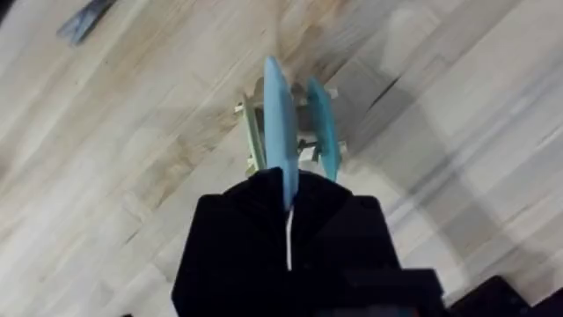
Operator: Where in the image can you see a teal plate?
Robot: <321, 130>
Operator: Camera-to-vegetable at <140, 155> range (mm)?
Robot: No vegetable in view, so I can't say.
Operator: How far away does the surface at <423, 196> sit from the point where this was shot (mm)?
Robot: 412 millimetres
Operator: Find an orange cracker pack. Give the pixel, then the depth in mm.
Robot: I can't see the orange cracker pack here.
